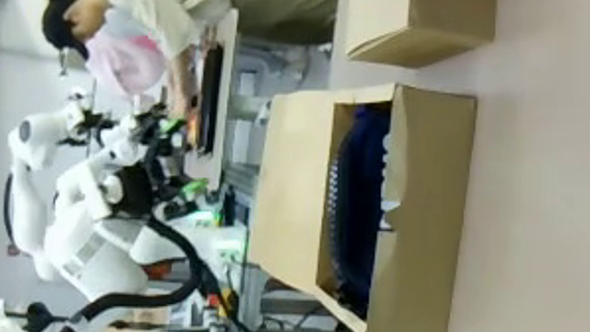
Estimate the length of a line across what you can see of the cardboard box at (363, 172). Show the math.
Real size ≈ 24.1 cm
Opposite edges: (343, 321), (376, 87)
Size in the image = sqrt((376 - 343)^2 + (321 - 87)^2) = 236 px
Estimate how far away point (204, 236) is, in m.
2.486
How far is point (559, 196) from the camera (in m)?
0.532
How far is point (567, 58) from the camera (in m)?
0.533
